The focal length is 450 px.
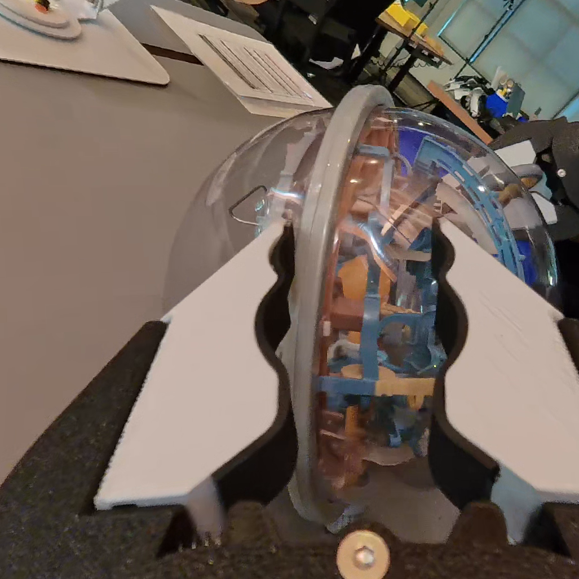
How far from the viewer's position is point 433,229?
0.13 m

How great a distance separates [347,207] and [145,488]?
0.320ft

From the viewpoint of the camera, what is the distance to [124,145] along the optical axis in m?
0.40

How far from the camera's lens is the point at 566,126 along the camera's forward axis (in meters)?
0.30

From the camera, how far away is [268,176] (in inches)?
6.50

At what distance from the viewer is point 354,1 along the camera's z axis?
2.13m

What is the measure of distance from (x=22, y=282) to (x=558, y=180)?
342 mm

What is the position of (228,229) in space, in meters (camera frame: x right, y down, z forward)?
(-0.020, -0.022, 0.167)

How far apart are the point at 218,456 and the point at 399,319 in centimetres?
8.4

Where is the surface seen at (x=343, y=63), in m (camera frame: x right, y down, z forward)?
(0.332, -1.327, 2.583)

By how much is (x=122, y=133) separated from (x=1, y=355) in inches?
9.15

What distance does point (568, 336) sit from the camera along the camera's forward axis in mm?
82

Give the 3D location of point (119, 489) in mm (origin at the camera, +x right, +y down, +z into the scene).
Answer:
(-22, 27, 69)

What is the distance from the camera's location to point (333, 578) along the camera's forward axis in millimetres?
52

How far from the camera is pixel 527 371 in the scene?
0.08 m

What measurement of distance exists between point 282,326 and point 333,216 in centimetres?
4.0

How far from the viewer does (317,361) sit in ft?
0.45
